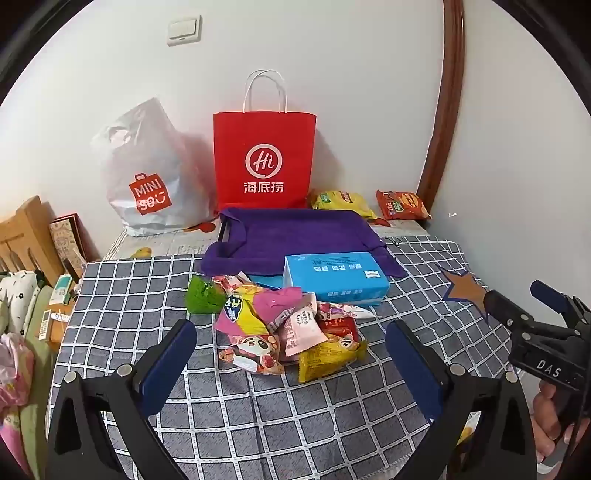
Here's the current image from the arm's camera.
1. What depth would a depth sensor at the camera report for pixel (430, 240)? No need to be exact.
around 55 centimetres
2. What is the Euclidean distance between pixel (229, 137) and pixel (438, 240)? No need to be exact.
around 61 centimetres
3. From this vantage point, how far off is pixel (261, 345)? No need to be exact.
around 23 centimetres
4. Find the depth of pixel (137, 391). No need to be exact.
around 5 centimetres
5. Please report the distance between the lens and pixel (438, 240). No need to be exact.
around 56 centimetres
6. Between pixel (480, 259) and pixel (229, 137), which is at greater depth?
pixel (480, 259)
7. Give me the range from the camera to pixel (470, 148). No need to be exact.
around 47 centimetres
